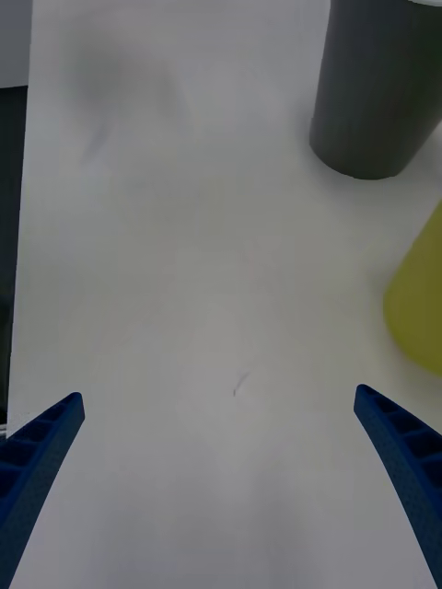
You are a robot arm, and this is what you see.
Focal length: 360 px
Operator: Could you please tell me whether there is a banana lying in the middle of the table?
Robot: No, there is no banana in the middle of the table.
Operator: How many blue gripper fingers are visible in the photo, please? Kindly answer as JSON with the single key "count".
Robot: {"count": 2}
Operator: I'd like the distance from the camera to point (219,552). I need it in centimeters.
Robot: 30.7 centimetres
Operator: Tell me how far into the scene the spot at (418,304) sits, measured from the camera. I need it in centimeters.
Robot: 35.0 centimetres
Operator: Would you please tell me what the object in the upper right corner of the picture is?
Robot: It is a dark grey, cup-like object with a tapered, rounded shape.
